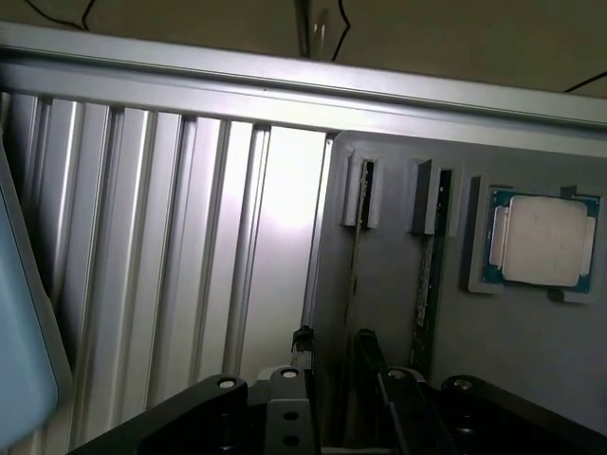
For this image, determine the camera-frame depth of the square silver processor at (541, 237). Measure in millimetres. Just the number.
176
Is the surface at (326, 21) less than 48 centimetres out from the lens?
nope
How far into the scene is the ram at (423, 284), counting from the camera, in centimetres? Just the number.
18.5
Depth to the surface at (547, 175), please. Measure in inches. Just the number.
7.4
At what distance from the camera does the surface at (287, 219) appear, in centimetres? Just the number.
19.8
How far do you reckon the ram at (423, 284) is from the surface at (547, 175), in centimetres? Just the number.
8.5
